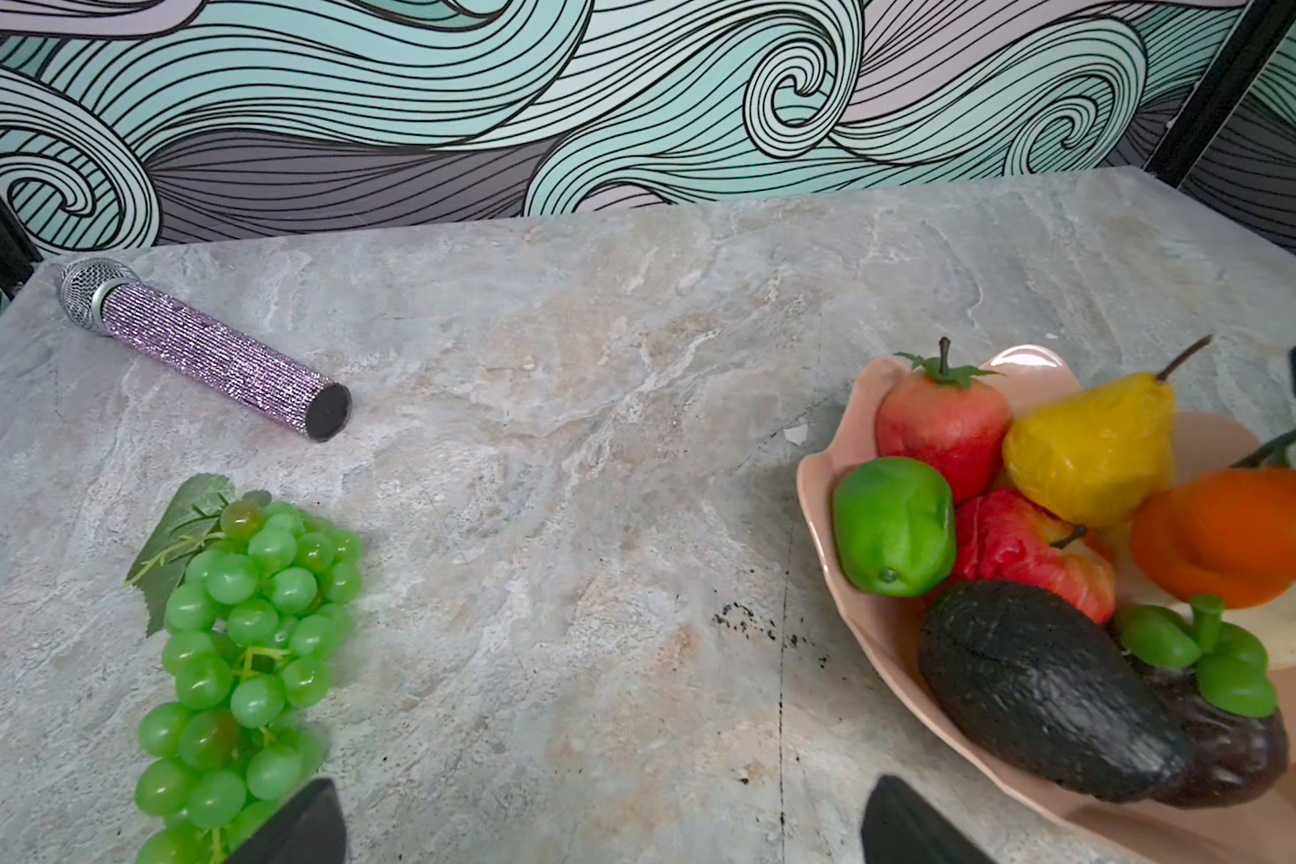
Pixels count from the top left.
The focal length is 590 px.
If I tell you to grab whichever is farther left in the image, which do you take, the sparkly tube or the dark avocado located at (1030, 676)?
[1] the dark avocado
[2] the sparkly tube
2

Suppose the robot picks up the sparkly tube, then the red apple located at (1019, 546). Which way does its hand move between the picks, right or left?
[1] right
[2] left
1

